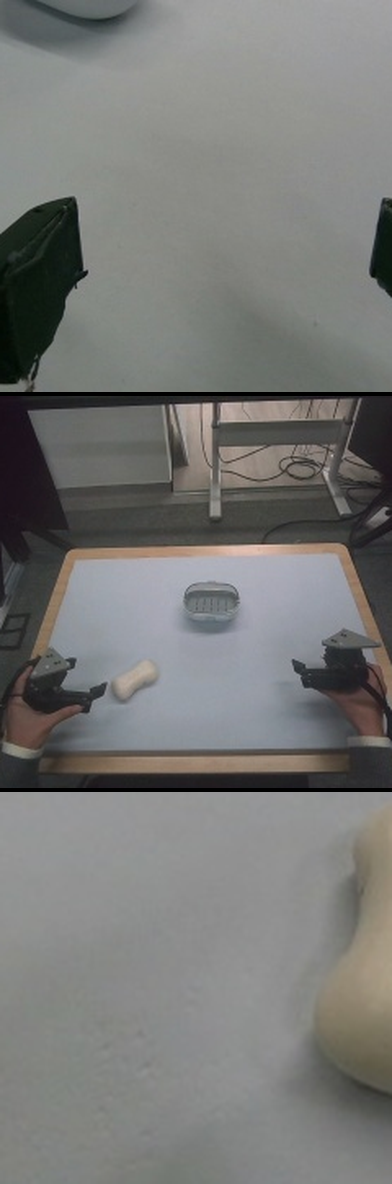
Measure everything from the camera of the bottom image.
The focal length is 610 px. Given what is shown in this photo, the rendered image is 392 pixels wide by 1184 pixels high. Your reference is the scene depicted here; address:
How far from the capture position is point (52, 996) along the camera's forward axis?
177mm

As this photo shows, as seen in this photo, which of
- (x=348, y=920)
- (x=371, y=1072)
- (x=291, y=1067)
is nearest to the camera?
(x=371, y=1072)

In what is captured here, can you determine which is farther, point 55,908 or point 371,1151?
point 55,908

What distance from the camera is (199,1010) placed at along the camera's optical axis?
174 millimetres

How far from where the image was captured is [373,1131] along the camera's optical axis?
0.154 metres

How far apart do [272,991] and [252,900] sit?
35 mm

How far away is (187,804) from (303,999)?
90 mm

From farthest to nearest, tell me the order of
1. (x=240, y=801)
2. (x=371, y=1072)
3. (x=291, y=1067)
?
(x=240, y=801), (x=291, y=1067), (x=371, y=1072)

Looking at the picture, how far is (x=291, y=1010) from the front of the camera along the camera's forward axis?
17.4 cm

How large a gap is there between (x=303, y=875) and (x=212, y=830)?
1.44 inches

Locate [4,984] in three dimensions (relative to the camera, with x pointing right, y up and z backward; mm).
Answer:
(-55, 1, -179)

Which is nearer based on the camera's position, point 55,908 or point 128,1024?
point 128,1024

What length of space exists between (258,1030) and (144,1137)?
43mm

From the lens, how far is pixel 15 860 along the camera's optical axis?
20.7 cm

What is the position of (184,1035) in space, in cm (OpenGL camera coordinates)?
(-0.3, -1.3, -17.0)

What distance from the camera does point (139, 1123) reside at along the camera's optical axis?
0.155m

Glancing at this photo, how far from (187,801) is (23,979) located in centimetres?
9.1

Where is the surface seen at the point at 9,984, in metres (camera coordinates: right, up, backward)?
(-0.054, 0.001, -0.179)

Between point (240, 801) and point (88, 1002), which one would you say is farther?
point (240, 801)

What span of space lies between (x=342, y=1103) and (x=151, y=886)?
0.304ft

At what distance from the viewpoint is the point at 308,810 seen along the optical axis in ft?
0.727

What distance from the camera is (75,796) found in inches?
8.89

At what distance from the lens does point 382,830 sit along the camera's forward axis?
179 mm
